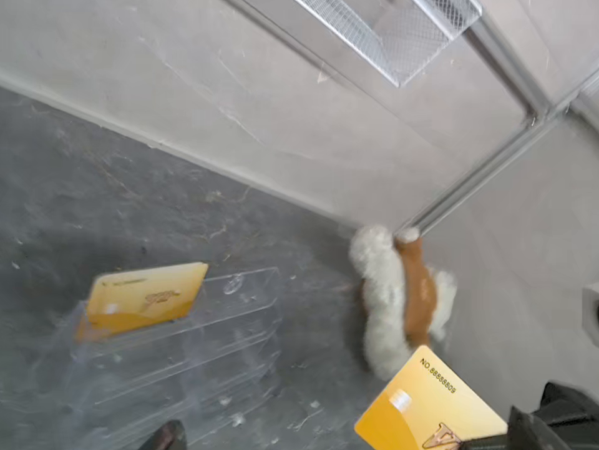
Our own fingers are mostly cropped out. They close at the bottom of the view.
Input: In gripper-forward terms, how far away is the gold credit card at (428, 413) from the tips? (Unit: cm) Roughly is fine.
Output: 9
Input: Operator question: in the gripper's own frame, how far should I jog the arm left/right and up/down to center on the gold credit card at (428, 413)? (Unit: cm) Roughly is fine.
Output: 4 to the right and 10 down
